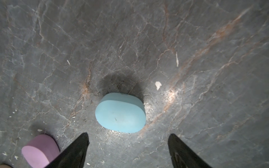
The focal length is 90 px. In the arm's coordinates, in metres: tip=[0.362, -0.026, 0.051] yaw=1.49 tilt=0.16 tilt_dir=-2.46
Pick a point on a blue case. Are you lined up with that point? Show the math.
Blue case: at (120, 113)
Going straight down, the gripper lands at: (129, 125)
Gap right in the picture ≈ -0.009 m
Gap up in the picture ≈ 0.015 m
Picture right, in the arm's axes = (cos(yaw), sin(yaw)) = (cos(1.49), sin(1.49)) = (0.081, 0.997)
Picture up, in the arm's axes = (-sin(yaw), cos(yaw)) = (-0.997, 0.081)
Move = gap right × picture right + gap up × picture up = -0.009 × (0.081, 0.997) + 0.015 × (-0.997, 0.081) = (-0.016, -0.008) m
Target = tip + move = (0.362, -0.026) + (-0.016, -0.008) = (0.346, -0.034) m
Length of the move = √((-0.016)² + (-0.008)²) = 0.018 m
Lined up (within 0.02 m)? 0.018 < 0.02, so yes
